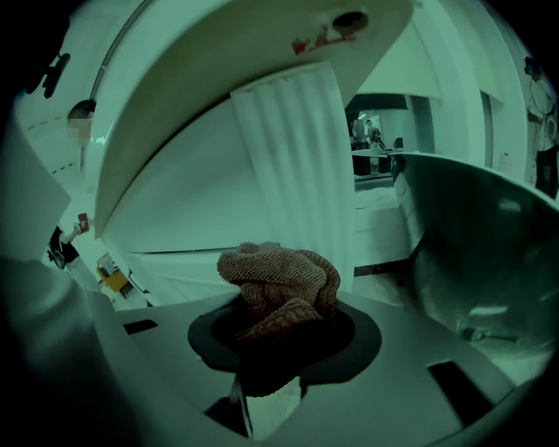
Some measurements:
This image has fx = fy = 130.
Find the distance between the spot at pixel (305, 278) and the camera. The camera is 0.074 metres from the spot at pixel (305, 278).
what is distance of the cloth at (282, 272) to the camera The cloth at (282, 272) sits about 0.075 metres away.
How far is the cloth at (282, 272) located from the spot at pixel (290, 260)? ~0.009 metres
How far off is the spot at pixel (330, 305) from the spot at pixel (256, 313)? It comes to 0.048 metres.
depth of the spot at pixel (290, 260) Around 0.078 metres.
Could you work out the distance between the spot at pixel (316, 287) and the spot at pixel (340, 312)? approx 0.021 metres
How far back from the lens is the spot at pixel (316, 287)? It's about 0.076 metres away.
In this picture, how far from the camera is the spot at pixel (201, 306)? Depth: 0.063 metres.
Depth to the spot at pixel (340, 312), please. Around 0.068 metres.
